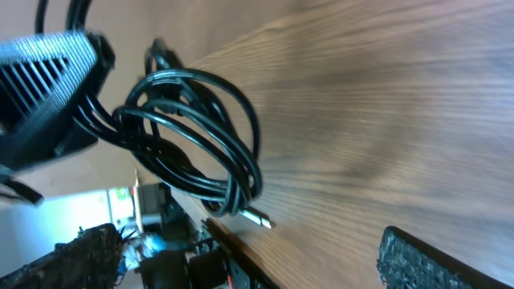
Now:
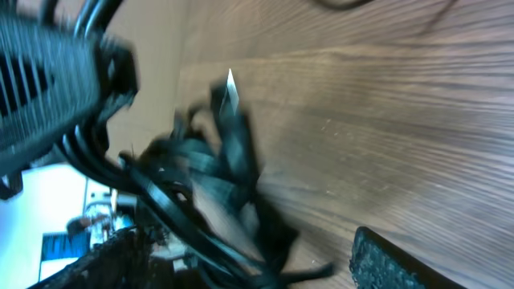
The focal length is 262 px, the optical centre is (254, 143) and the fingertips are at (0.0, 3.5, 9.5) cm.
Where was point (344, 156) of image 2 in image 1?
[294, 119]
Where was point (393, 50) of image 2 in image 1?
[308, 14]
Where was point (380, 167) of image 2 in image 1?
[321, 119]
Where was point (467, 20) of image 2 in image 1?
out of view
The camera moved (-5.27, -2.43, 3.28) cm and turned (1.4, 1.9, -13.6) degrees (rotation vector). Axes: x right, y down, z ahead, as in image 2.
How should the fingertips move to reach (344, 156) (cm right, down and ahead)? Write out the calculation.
Match in image 1: (294, 119)
Lens distortion: small
Without the rotation = (294, 119) rotated by (-1.4, -1.9, 13.6) degrees = (289, 134)
Disparity in x = 289 − 344 = -55 px
Pixels from centre = 289 − 254 = 35 px
Depth = (focal length × move right − pixels from centre × move ahead) ÷ disparity = (262 × (-5.27) − 35 × 3.28) ÷ (-55) = (-1380.74 − 114.8) ÷ (-55) = -1495.54 ÷ (-55) = 27.2 cm
Right of the camera = (x − centre x) × depth ÷ focal length = (344 − 254) × 27.2 ÷ 262 = 9.3 cm
Down from the camera = (y − centre y) × depth ÷ focal length = (156 − 143) × 27.2 ÷ 262 = 1.3 cm
From the fingertips = (right, down, depth) − fingertips = (9.3, 1.3, 27.2) − (0.0, 3.5, 9.5) = (9.3, -2.2, 17.7) cm
Would closing now pinch that exact spot? no
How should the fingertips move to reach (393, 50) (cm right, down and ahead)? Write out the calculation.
Match in image 1: (308, 14)
Lens distortion: small
Without the rotation = (308, 14) rotated by (-1.4, -1.9, 13.6) degrees = (326, 38)
Disparity in x = 326 − 393 = -67 px
Pixels from centre = 326 − 254 = 72 px
Depth = (focal length × move right − pixels from centre × move ahead) ÷ disparity = (262 × (-5.27) − 72 × 3.28) ÷ (-67) = (-1380.74 − 236.16) ÷ (-67) = -1616.9 ÷ (-67) = 24.1 cm
Right of the camera = (x − centre x) × depth ÷ focal length = (393 − 254) × 24.1 ÷ 262 = 12.8 cm
Down from the camera = (y − centre y) × depth ÷ focal length = (50 − 143) × 24.1 ÷ 262 = -8.6 cm
From the fingertips = (right, down, depth) − fingertips = (12.8, -8.6, 24.1) − (0.0, 3.5, 9.5) = (12.8, -12.1, 14.6) cm
Would closing now pinch that exact spot? no
